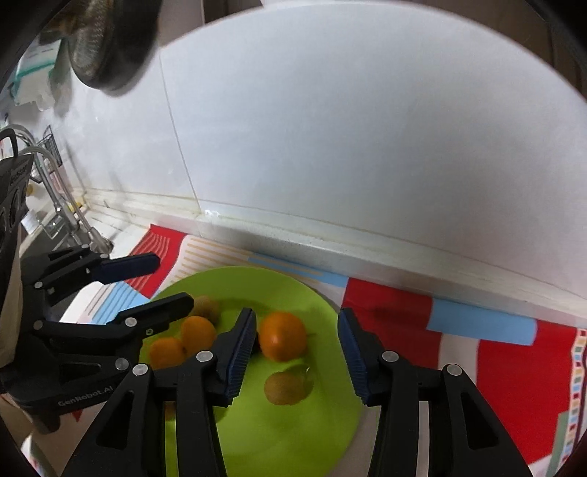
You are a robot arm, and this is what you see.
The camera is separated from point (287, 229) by 21.8 cm.
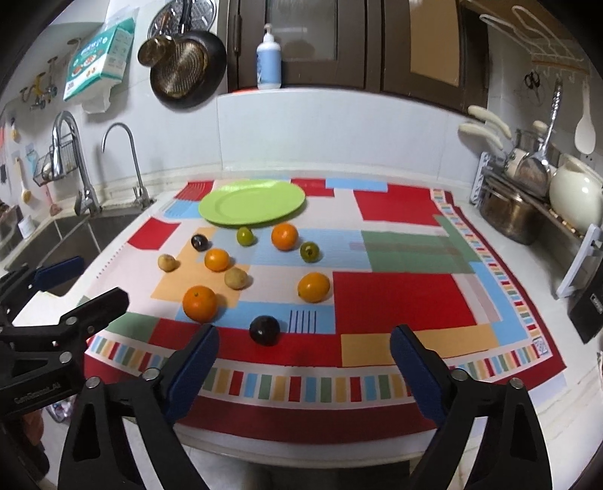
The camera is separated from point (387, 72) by 42.5 cm.
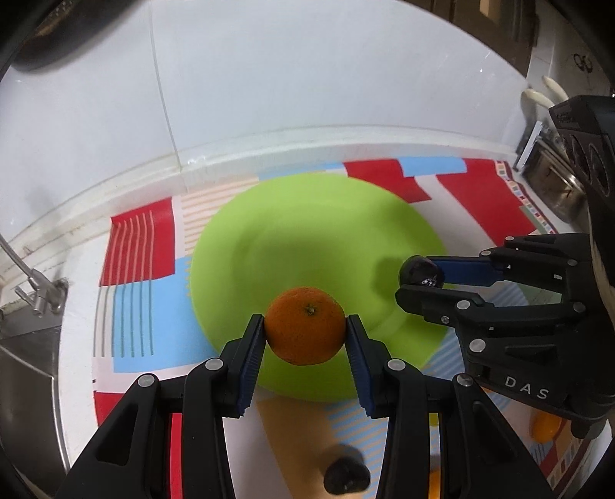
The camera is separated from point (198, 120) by 19.1 cm.
